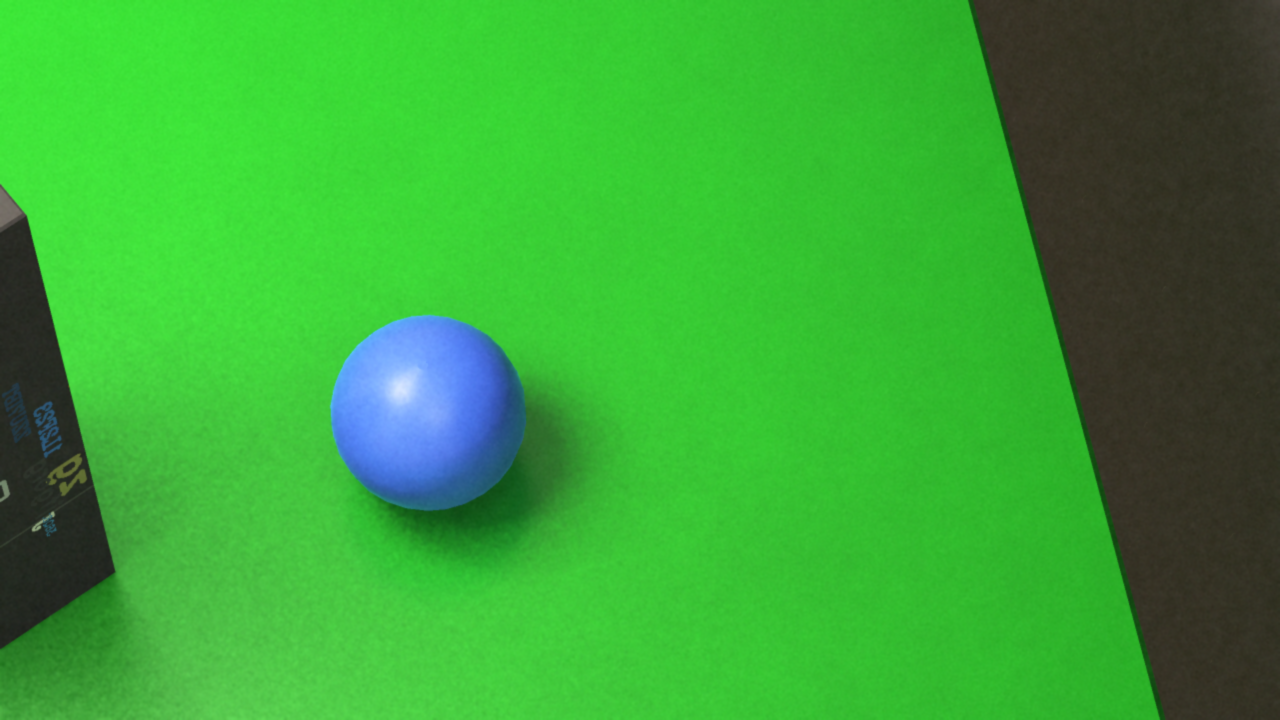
dist the ball at (x=428, y=413) to the point at (x=347, y=155): 0.13 meters
the ball at (x=428, y=413) observed depth: 1.45 meters
real distance the point at (x=294, y=325) to the point at (x=38, y=292): 0.19 meters
range to the point at (x=922, y=633): 1.47 meters
real distance the point at (x=306, y=53) to the point at (x=317, y=689): 0.22 meters
